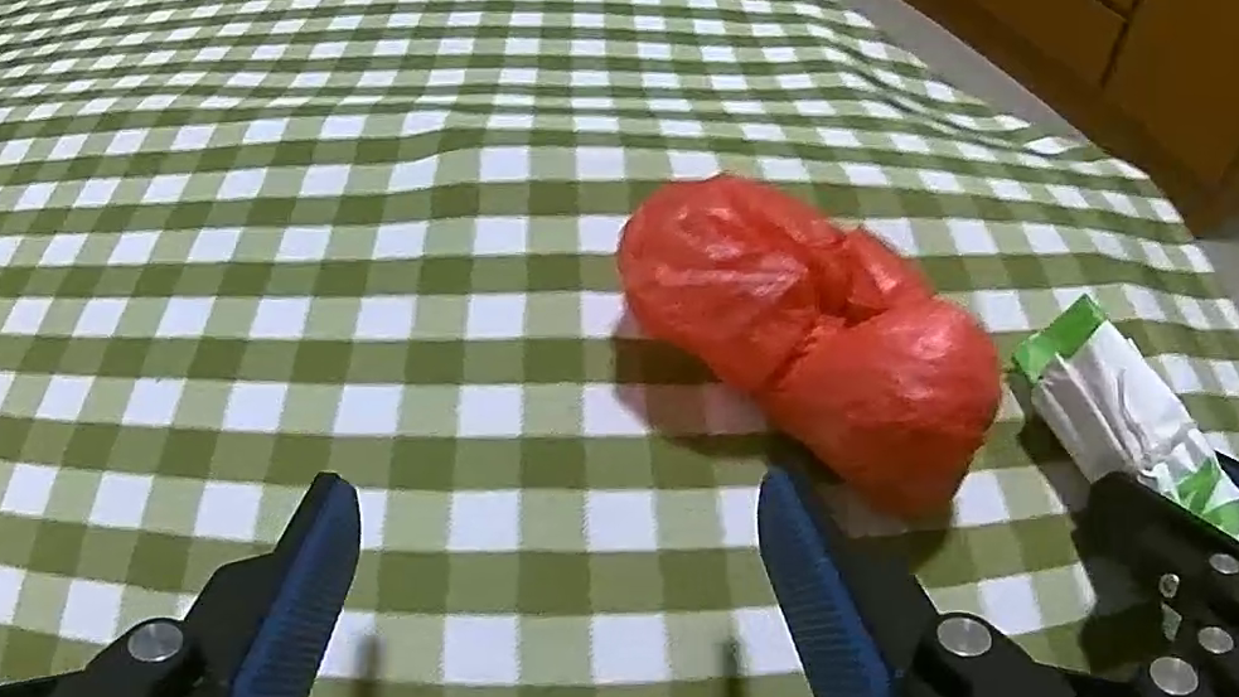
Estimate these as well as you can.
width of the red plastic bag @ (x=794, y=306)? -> about 1.7 inches
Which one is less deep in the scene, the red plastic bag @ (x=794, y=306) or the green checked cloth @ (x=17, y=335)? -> the red plastic bag
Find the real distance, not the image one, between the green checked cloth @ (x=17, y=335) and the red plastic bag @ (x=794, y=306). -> about 8.3 inches
